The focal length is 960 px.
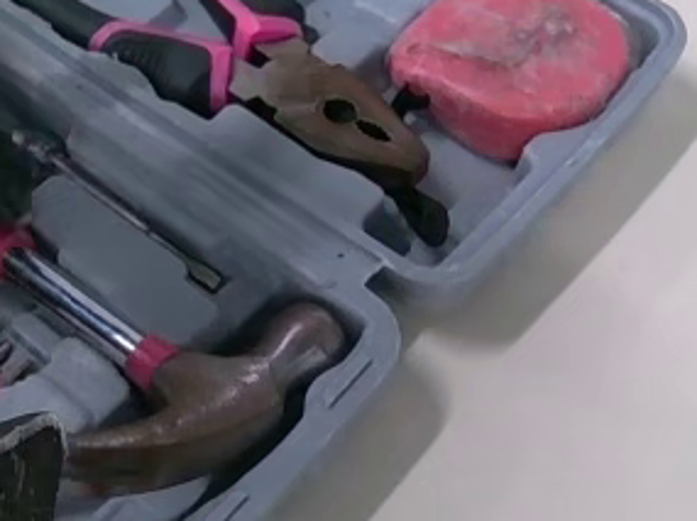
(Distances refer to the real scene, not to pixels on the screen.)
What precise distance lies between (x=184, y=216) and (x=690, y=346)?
0.130 metres

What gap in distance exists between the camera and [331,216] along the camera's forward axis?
0.239m

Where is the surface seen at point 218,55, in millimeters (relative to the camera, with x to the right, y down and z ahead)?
(-36, -56, 269)

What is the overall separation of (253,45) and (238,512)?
138 millimetres

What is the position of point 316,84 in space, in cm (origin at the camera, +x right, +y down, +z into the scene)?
(-0.9, -4.7, 26.6)

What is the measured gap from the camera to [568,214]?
26.0 centimetres

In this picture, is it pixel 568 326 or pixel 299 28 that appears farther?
pixel 299 28

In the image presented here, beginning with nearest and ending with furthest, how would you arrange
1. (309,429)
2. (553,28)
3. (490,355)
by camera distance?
(309,429)
(490,355)
(553,28)

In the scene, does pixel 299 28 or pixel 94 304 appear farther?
pixel 299 28

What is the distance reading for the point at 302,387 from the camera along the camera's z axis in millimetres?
215

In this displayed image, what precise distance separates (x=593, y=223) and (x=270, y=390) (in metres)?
0.103

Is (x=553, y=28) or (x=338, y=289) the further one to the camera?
(x=553, y=28)

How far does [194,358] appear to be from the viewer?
0.708 ft

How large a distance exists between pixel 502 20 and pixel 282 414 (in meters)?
0.131

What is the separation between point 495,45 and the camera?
0.876ft

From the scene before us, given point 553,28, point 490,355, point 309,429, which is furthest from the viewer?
point 553,28

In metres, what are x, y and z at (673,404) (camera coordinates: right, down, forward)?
(0.078, 0.035, 0.229)

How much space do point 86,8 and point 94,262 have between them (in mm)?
89

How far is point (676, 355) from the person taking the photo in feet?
0.777

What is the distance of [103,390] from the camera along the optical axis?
0.213 meters

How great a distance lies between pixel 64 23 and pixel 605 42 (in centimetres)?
15.2

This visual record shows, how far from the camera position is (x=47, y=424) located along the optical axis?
97 mm

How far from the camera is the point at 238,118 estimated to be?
0.850 ft
